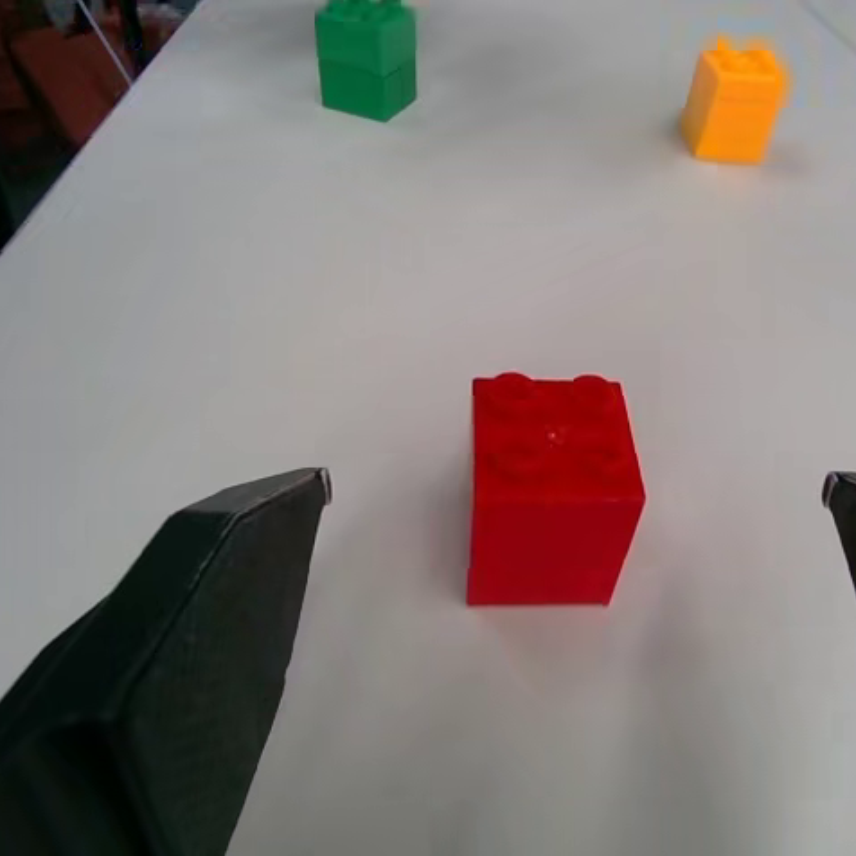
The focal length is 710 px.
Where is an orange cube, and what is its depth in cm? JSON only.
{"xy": [738, 90], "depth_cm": 28.9}
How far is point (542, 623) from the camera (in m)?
0.154
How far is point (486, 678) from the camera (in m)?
0.144
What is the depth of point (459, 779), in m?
0.129
